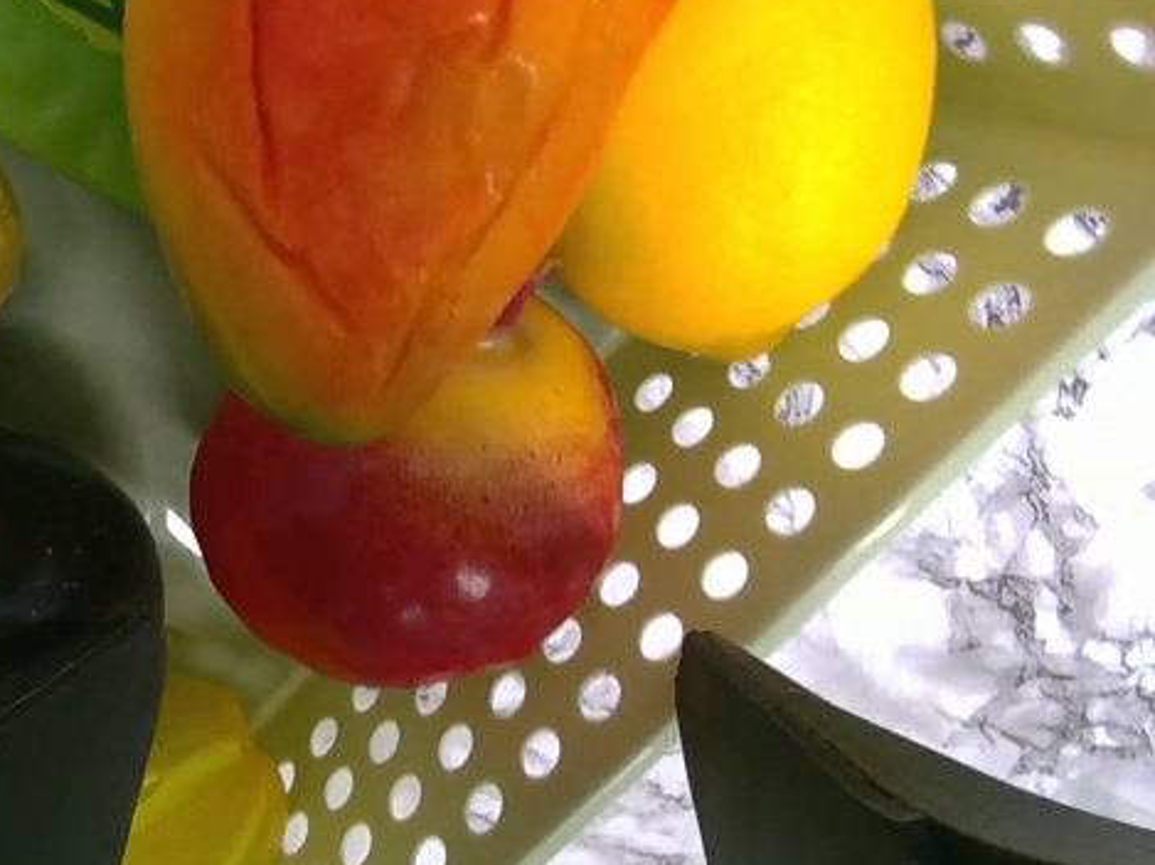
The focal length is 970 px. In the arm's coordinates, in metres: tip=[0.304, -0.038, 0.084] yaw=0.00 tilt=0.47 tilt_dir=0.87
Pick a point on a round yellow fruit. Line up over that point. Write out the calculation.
Round yellow fruit: at (767, 144)
Where the gripper would land: (411, 653)
Offset right in the image ≈ 0.054 m
Offset up in the image ≈ 0.071 m
Image right, in the arm's axes = (cos(yaw), sin(yaw)) = (cos(0.00), sin(0.00)) = (1.000, 0.000)
Image up, in the arm's axes = (-sin(yaw), cos(yaw)) = (0.000, 1.000)
Move = offset right * image right + offset up * image up = 0.054 * (1.000, 0.000) + 0.071 * (0.000, 1.000) = (0.054, 0.071) m
Target = tip + move = (0.304, -0.038) + (0.054, 0.071) = (0.358, 0.033) m
Distance to move = sqrt(0.054^2 + 0.071^2) = 0.089 m
Already lined up (within 0.02 m)? 0.089 >= 0.02, so no
